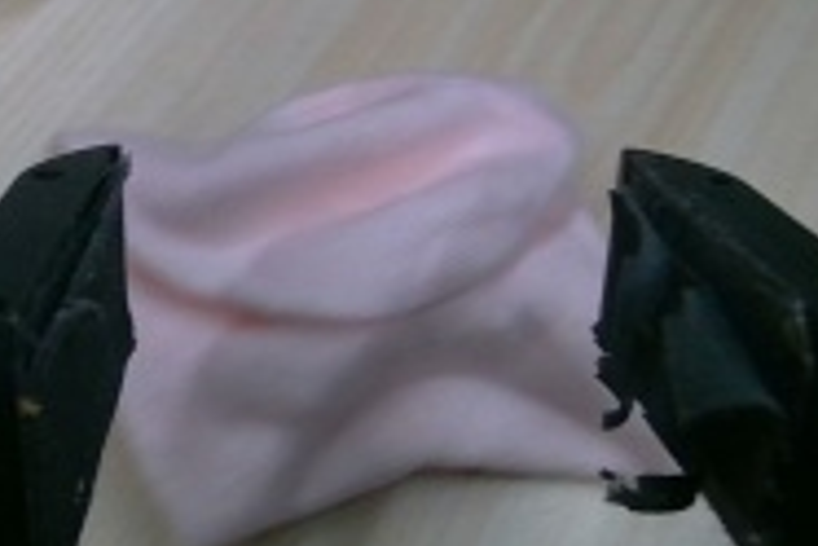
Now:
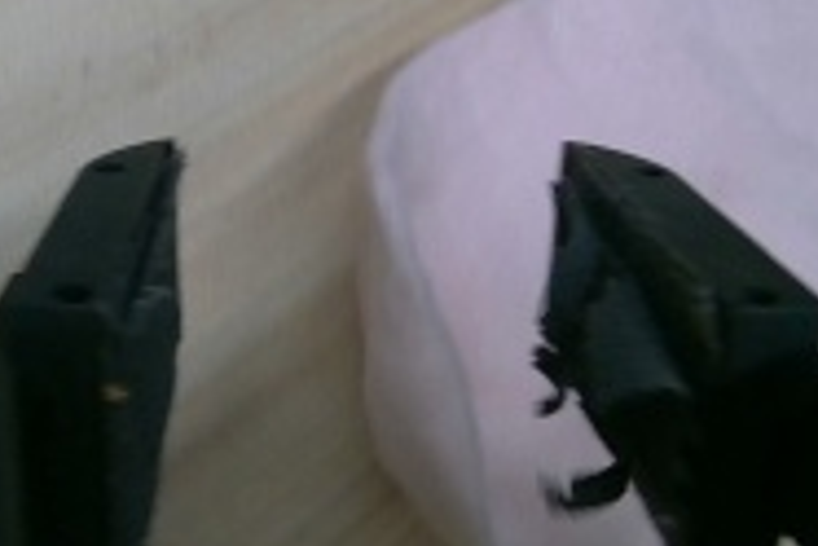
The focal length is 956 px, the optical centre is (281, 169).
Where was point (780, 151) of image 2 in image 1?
[379, 257]
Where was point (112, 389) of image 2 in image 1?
on the gripper
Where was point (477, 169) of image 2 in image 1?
hidden
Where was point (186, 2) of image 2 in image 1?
out of view
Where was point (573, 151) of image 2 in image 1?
on the gripper
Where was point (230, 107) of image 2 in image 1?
out of view
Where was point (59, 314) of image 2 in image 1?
on the gripper
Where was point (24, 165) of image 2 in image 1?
out of view
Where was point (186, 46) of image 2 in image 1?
out of view
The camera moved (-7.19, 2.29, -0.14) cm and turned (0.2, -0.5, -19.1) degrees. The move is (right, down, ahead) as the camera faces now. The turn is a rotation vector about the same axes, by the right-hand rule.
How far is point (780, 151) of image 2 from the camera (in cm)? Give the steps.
In image 1: (379, 257)
Lens distortion: small
Corrected for the turn = (379, 257) rotated by (-0.2, 0.5, 19.1) degrees = (353, 289)
Disparity in x = 353 − 780 = -427 px
Pixels from centre = 353 − 281 = 72 px
Depth = (focal length × move right − pixels from centre × move ahead) / disparity = (956 × (-7.19) − 72 × (-0.14)) / (-427) = (-6873.64 − (-10.08)) / (-427) = -6863.56 / (-427) = 16.1 cm
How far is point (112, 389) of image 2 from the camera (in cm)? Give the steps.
In image 1: it moves with the camera, so can't triangulate
Depth ≈ 7.4 cm
